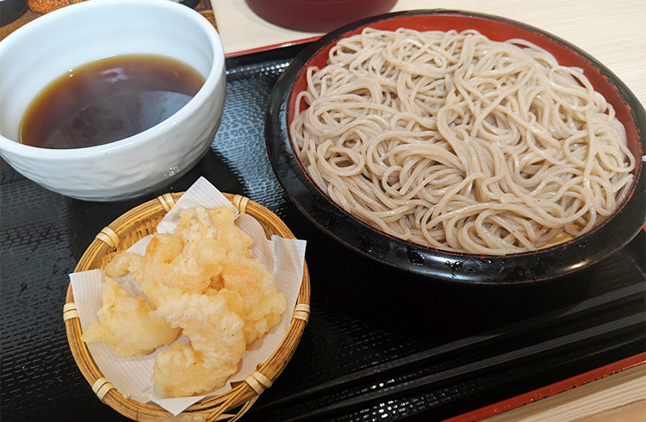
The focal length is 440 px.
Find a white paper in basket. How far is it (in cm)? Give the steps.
Position in the image: (142, 365)
Edges: (97, 365), (304, 241)
Span in the image = √((304 - 97)² + (365 - 241)²) = 241 px
True span ≈ 12.5 cm
Distance from the camera = focal length × true span / span in the image = 440 × 12.5 / 241 = 22.8 cm
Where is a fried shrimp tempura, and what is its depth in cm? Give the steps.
Position in the image: (196, 301)
Edges: (160, 391), (231, 210)
Span in the image = √((231 - 160)² + (391 - 210)²) = 194 px
True span ≈ 9.3 cm
Distance from the camera = focal length × true span / span in the image = 440 × 9.3 / 194 = 21.1 cm
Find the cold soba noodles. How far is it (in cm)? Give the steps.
Position in the image: (461, 139)
Edges: (298, 106), (631, 176)
Span in the image = √((631 - 298)² + (176 - 106)²) = 340 px
True span ≈ 21.7 cm
Distance from the camera = focal length × true span / span in the image = 440 × 21.7 / 340 = 28.1 cm
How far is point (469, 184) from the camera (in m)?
0.27
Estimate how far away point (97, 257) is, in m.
0.24
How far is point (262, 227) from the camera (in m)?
0.26
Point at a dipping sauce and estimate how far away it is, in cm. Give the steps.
Position in the image: (108, 101)
Edges: (20, 130), (199, 73)
Span in the image = √((199 - 20)² + (130 - 73)²) = 188 px
True span ≈ 11.5 cm
Distance from the camera = focal length × true span / span in the image = 440 × 11.5 / 188 = 26.9 cm
